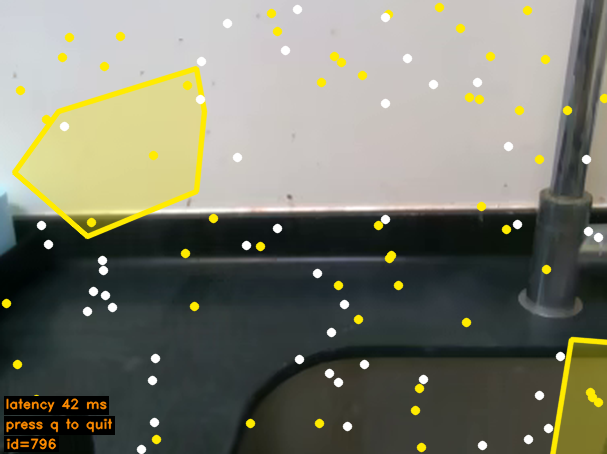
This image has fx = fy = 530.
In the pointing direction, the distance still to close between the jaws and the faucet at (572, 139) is 0.283 metres.
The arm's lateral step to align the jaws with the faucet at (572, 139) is 0.145 metres to the right.
